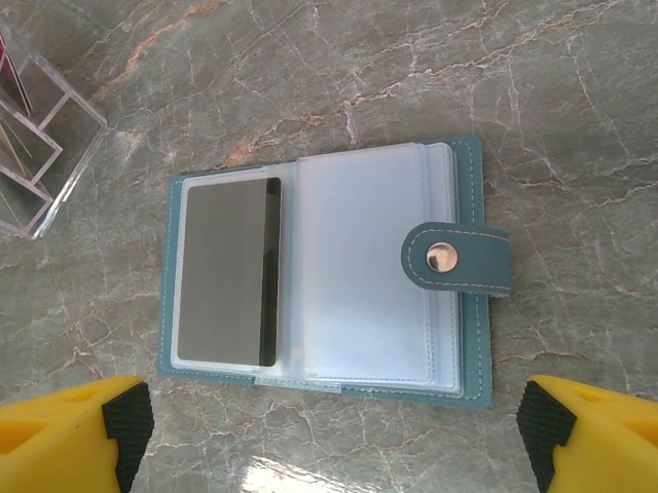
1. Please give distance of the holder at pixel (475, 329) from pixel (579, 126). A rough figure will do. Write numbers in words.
eight centimetres
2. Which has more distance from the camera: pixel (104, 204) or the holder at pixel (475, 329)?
pixel (104, 204)
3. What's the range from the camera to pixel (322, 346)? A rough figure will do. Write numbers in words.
seventeen centimetres
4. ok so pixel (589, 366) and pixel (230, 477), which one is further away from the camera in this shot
pixel (230, 477)
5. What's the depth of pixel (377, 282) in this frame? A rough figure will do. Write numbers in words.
sixteen centimetres
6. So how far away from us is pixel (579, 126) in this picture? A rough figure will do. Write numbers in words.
fifteen centimetres
